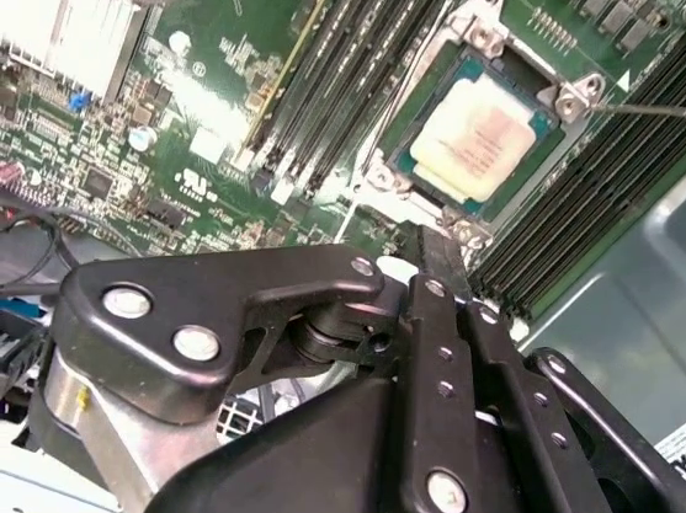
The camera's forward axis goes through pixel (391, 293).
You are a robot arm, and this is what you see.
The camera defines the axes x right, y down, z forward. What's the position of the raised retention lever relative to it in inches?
(3.6, -2.4, 6.4)

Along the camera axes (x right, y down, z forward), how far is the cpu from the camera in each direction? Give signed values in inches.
(1.5, -2.6, 8.1)

